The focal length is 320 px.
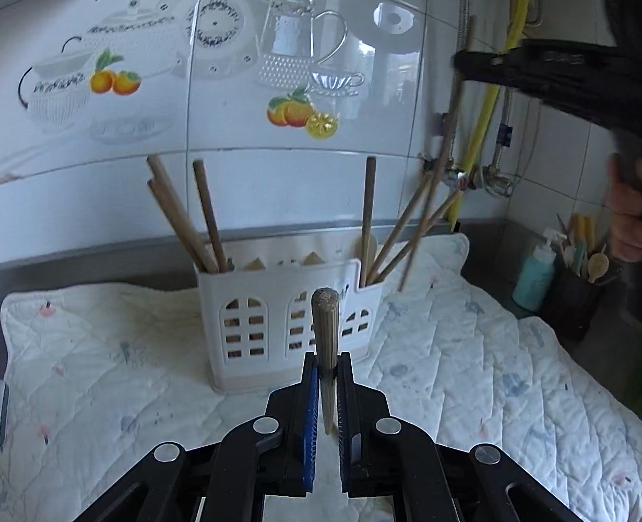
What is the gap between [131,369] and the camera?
12.33 inches

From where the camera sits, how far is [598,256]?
1.503ft

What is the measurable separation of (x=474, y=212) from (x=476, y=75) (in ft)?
1.56

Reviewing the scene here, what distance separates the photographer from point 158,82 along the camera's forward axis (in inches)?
11.84

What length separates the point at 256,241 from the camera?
1.053ft

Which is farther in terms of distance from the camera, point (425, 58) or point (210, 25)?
point (425, 58)

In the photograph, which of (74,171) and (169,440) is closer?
(169,440)

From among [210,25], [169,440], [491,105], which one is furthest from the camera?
[491,105]

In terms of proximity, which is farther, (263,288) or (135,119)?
(135,119)

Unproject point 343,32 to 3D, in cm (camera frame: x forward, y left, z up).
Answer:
(35.9, -2.8, 31.3)

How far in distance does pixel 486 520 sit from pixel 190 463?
7.0 cm

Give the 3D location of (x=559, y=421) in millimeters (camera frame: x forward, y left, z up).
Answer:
(275, -292, -192)

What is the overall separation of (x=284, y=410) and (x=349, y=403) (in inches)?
0.77

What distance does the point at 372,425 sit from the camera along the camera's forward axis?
0.248 feet

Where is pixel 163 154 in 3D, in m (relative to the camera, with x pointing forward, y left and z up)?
(0.343, 0.192, 0.131)

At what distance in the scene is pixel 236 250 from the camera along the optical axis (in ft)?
1.03

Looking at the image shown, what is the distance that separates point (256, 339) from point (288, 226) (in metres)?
0.20

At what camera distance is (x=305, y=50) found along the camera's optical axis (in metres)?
0.35

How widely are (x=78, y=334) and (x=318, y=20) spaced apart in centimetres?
51.9

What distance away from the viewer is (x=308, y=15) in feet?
1.08

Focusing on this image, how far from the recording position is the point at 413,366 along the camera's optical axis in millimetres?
372

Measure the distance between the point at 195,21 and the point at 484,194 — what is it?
0.60 m

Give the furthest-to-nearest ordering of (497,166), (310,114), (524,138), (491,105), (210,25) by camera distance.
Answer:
(524,138)
(497,166)
(491,105)
(310,114)
(210,25)
